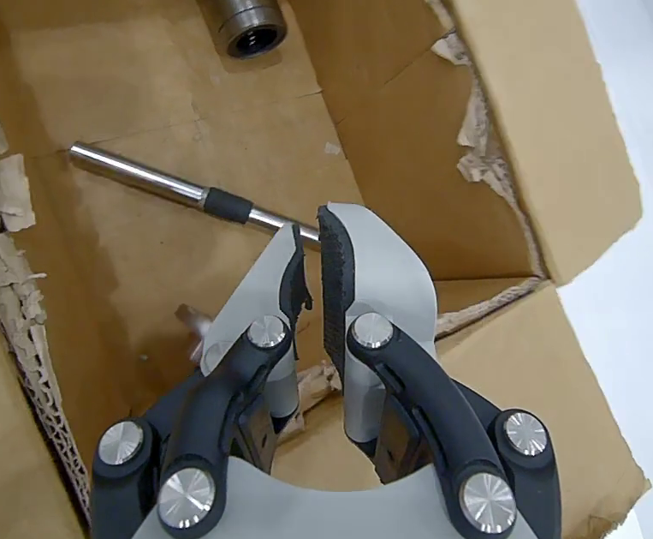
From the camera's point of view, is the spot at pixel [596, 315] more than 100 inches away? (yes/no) No
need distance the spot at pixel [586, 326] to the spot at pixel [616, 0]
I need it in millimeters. The distance is about 1470 millimeters.
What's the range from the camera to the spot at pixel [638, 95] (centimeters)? About 157 centimeters from the camera.
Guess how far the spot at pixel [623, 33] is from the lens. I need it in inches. The camera is 61 inches from the spot at pixel [623, 33].
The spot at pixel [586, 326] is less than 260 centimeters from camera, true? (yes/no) Yes
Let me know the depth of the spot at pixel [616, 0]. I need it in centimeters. About 156 centimeters from the camera.
